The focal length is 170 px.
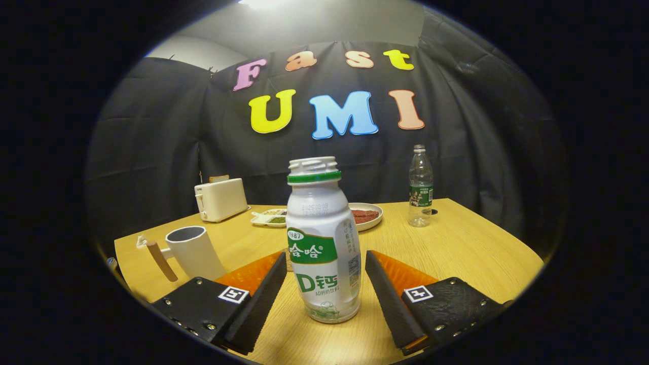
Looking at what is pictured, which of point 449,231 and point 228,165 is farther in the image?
point 228,165

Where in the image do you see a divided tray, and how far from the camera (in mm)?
(270, 218), 539 mm

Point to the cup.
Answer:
[192, 251]

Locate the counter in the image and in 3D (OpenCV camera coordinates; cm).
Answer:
(456, 253), at (24.2, 14.1, 22.1)

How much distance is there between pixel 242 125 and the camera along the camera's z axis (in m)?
1.004

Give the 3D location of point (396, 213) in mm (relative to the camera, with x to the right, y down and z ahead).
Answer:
(241, 100, 545)

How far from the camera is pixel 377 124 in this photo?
809 mm

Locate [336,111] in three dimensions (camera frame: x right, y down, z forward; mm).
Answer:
(47, -504, 846)

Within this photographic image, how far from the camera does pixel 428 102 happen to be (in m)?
0.716

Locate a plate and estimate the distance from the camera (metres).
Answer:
[366,216], 0.481 metres

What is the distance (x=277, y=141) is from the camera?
3.136ft

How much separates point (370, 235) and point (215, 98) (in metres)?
1.700

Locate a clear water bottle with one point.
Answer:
[421, 187]

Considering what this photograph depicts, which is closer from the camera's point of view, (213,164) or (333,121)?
(333,121)

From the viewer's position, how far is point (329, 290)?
0.104m

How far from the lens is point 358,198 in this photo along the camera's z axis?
0.887 metres

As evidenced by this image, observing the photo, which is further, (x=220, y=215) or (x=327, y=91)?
(x=327, y=91)

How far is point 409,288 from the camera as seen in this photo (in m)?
0.076

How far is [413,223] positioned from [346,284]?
0.362m

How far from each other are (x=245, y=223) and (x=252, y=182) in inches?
21.83

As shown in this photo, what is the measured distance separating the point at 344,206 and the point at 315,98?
3.255 ft

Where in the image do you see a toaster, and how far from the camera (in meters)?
[221,198], 0.605 meters

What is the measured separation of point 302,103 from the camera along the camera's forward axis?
34.89 inches
